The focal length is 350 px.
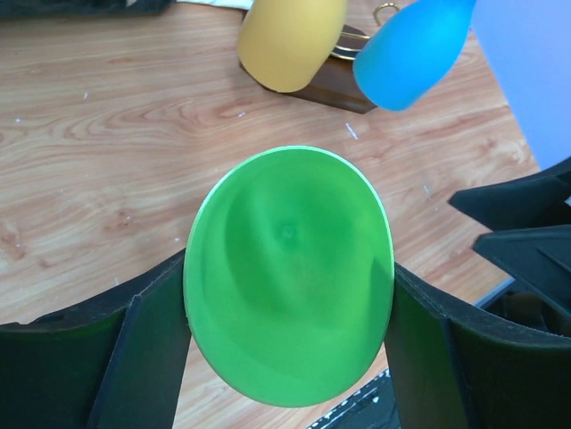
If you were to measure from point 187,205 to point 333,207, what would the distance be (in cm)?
25.8

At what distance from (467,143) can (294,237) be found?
1.727 ft

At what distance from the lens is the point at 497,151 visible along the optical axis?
0.603 meters

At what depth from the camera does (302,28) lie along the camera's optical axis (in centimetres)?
27.0

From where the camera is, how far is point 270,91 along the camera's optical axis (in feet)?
1.455

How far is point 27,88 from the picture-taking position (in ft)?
1.092

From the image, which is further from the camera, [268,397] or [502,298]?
[502,298]

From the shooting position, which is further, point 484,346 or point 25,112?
point 25,112

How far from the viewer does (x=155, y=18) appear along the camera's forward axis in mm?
403

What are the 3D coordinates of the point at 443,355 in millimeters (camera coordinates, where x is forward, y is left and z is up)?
(81, -36, -32)

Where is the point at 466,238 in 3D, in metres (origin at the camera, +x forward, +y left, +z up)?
(0.523, -0.264, -0.031)

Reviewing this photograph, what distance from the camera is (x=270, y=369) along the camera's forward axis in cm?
13.2

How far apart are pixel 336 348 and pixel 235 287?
0.048 metres

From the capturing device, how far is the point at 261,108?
433mm

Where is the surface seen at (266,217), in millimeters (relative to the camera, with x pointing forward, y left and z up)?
(153, 11, 0)

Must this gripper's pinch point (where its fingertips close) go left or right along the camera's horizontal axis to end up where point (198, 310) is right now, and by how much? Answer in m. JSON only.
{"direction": "left", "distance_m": 0.032}

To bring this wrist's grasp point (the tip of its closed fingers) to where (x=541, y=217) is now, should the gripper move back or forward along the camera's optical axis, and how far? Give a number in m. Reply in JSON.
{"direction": "forward", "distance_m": 0.131}

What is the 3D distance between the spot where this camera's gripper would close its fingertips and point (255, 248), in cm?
1.7

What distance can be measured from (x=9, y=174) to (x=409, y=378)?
367 millimetres

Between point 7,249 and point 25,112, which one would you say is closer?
point 7,249

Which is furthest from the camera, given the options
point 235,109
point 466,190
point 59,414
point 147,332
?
point 235,109

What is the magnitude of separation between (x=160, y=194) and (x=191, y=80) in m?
0.143

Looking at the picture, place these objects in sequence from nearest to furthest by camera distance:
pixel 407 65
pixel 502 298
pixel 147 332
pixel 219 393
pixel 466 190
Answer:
pixel 147 332
pixel 466 190
pixel 407 65
pixel 219 393
pixel 502 298

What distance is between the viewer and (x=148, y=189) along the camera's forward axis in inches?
14.04

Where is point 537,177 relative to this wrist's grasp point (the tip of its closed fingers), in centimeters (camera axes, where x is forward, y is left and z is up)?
(12.2, -19.5, 5.0)

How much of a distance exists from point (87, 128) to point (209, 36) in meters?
0.187

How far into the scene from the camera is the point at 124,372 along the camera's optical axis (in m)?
0.079
